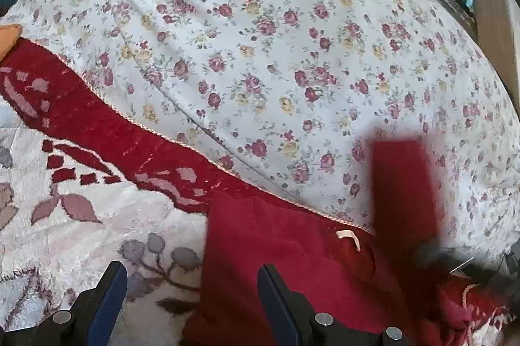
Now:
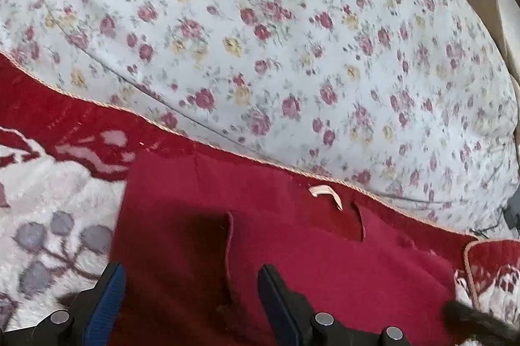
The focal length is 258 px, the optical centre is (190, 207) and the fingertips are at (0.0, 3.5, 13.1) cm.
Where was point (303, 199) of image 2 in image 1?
[330, 239]
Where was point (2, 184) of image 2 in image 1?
[88, 200]
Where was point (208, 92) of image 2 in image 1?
[262, 143]
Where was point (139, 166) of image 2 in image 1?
[215, 203]
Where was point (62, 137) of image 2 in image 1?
[140, 166]
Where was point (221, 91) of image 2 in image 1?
[274, 143]
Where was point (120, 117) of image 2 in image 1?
[186, 154]
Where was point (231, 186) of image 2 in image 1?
[278, 225]
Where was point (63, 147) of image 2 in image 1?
[142, 175]
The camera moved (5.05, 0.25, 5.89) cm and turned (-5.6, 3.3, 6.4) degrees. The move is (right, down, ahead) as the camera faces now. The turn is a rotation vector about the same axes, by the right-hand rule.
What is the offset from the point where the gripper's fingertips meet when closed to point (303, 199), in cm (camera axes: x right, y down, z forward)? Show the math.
Same point in image 1: (330, 239)
Lens distortion: too large to triangulate
Estimated depth: about 25.2 cm
Right of the camera: about 11.8 cm
Down from the camera: about -0.9 cm
Offset = (right, down, depth) - fingertips = (11.8, -0.9, 25.2) - (0.0, 3.5, 13.1) = (11.8, -4.4, 12.1) cm
Between the fingers? no
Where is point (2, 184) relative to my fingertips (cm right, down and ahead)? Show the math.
Same point in image 1: (88, 200)
Lens distortion: too large to triangulate
Estimated depth: about 19.2 cm
Right of the camera: about -17.4 cm
Down from the camera: about -2.2 cm
Offset = (right, down, depth) - fingertips = (-17.4, -2.2, 19.2) - (0.0, 3.5, 13.1) = (-17.4, -5.7, 6.1) cm
Between the fingers? no
